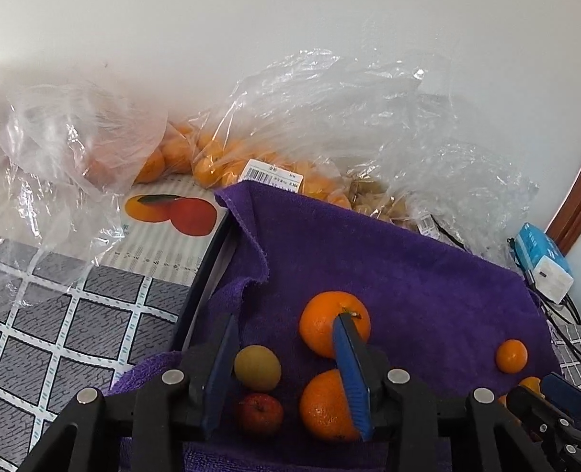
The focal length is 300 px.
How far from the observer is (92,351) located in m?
0.125

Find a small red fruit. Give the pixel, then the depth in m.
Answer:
(259, 414), 0.117 m

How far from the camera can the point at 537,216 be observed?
45.6 centimetres

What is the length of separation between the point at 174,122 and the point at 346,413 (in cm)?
32.3

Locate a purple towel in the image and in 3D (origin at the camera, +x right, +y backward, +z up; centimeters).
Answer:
(410, 276), at (11.2, -25.8, -3.8)

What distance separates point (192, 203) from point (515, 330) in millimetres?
357

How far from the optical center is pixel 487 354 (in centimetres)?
20.7

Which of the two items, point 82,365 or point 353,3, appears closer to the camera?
point 82,365

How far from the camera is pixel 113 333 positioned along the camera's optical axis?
0.453 ft

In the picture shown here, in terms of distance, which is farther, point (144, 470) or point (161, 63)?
point (161, 63)

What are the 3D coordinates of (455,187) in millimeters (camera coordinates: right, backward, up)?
(210, -331, 63)

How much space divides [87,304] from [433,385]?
0.768 feet

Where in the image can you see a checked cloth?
[3,324]

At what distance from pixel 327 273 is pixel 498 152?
37.7 centimetres

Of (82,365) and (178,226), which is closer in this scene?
(82,365)

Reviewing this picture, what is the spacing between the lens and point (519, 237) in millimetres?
454

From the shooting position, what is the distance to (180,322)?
0.426 ft

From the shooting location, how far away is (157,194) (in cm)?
25.8

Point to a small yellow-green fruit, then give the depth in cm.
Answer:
(257, 367), 13.5 cm

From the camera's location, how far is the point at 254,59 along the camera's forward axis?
0.299 meters

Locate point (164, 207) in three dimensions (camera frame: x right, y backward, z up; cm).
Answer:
(-11.1, -24.4, 2.5)
